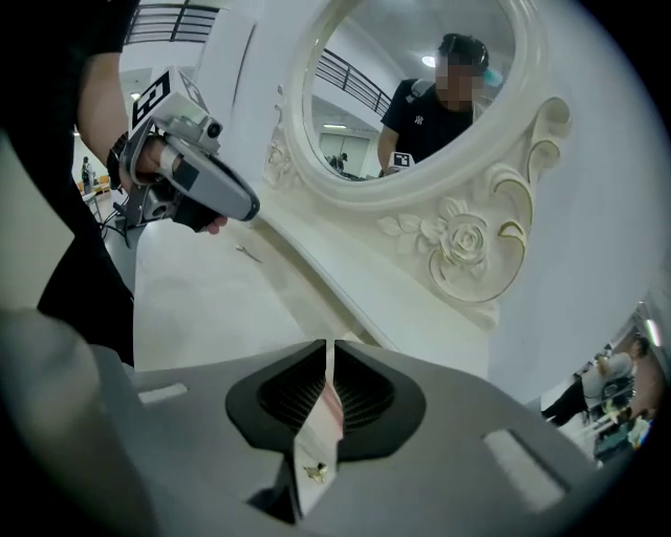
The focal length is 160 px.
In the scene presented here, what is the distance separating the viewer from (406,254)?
243 millimetres

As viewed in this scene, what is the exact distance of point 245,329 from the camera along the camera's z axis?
20.9 cm

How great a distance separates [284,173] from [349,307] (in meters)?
0.412

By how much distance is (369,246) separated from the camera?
0.289 m

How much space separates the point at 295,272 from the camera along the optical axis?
0.330 metres

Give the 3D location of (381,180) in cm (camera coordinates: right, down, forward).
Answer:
(7.4, -12.9, 22.5)

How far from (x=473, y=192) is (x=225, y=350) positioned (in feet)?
1.253

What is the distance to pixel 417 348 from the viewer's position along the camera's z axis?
0.476ft

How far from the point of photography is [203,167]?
9.4 cm

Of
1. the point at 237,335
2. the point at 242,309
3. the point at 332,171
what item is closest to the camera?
the point at 237,335

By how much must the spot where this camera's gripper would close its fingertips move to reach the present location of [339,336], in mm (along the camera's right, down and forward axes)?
(16, 61, 129)

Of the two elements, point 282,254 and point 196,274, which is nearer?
point 196,274

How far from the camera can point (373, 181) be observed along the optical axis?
0.770 ft

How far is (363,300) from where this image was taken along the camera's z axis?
0.610ft

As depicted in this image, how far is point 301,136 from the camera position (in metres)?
0.327

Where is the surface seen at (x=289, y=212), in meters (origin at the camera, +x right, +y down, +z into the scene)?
(-0.100, -0.118, 0.348)

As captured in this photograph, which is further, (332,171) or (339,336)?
(332,171)

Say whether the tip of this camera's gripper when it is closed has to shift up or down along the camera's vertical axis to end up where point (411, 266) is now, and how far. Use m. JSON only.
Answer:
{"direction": "up", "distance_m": 0.048}

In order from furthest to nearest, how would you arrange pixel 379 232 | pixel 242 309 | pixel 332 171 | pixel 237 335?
pixel 332 171 → pixel 379 232 → pixel 242 309 → pixel 237 335

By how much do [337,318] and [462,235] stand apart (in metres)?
0.224

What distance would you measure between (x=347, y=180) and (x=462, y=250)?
0.221 metres

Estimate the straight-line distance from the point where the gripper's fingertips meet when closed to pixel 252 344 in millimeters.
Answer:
151

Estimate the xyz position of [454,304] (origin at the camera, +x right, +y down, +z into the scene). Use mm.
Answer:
(181, 62, 201)

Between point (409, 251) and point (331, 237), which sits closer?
point (409, 251)

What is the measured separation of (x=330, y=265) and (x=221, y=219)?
148mm

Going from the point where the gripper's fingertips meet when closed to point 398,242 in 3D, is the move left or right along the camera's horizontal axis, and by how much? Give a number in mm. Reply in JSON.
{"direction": "right", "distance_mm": 114}

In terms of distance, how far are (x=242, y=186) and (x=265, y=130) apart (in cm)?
55.2
